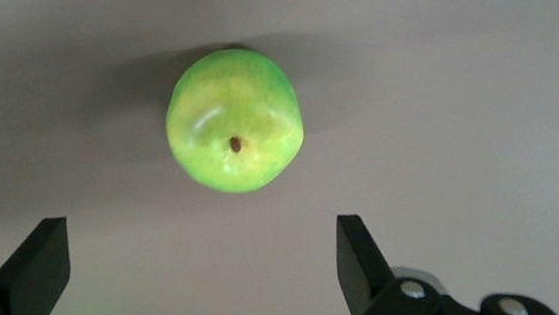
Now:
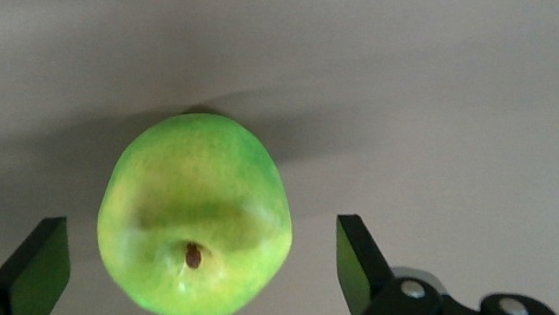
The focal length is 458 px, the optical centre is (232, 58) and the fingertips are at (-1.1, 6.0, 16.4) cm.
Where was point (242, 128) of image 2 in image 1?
[268, 58]
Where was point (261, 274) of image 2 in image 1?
[282, 158]
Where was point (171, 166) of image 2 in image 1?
[222, 82]
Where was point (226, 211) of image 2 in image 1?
[260, 113]
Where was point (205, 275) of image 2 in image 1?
[244, 158]
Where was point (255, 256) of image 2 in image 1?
[278, 145]
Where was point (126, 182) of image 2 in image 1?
[190, 93]
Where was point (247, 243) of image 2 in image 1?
[273, 136]
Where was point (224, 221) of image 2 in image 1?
[259, 119]
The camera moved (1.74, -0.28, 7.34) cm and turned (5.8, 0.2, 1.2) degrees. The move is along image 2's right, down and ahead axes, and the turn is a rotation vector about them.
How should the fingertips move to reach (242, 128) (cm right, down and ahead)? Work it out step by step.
Match in image 1: (268, 58)
Lens distortion: small
With the camera's turn undone = (268, 58) rotated by (-5.8, -0.2, -1.2) degrees = (267, 104)
Parallax in x = 267 − 242 = 25 px
Pixels from centre = 267 − 232 = 35 px
Depth = (focal length × move right − pixels from centre × move ahead) ÷ parallax = (458 × 1.74 − 35 × 7.34) ÷ 25 = (796.92 − 256.9) ÷ 25 = 540.02 ÷ 25 = 21.6 cm
Right of the camera = (x − centre x) × depth ÷ focal length = (242 − 232) × 21.6 ÷ 458 = 0.5 cm
Down from the camera = (y − centre y) × depth ÷ focal length = (128 − 58) × 21.6 ÷ 458 = 3.3 cm
From the fingertips = (right, down, depth) − fingertips = (0.5, 3.3, 21.6) − (-1.1, 6.0, 16.4) = (1.6, -2.7, 5.2) cm
Between the fingers? no
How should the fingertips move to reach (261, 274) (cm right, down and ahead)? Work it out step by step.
Match in image 1: (282, 158)
Lens distortion: small
With the camera's turn undone = (282, 158) rotated by (-5.8, -0.2, -1.2) degrees = (284, 207)
Parallax in y = 207 − 274 = -67 px
Pixels from centre = 207 − 58 = 149 px
Depth = (focal length × move down − pixels from centre × move ahead) ÷ parallax = (458 × (-0.28) − 149 × 7.34) ÷ (-67) = (-128.24 − 1093.66) ÷ (-67) = -1221.9 ÷ (-67) = 18.2 cm
Right of the camera = (x − centre x) × depth ÷ focal length = (261 − 232) × 18.2 ÷ 458 = 1.2 cm
Down from the camera = (y − centre y) × depth ÷ focal length = (274 − 58) × 18.2 ÷ 458 = 8.6 cm
From the fingertips = (right, down, depth) − fingertips = (1.2, 8.6, 18.2) − (-1.1, 6.0, 16.4) = (2.3, 2.6, 1.8) cm
Between the fingers? no
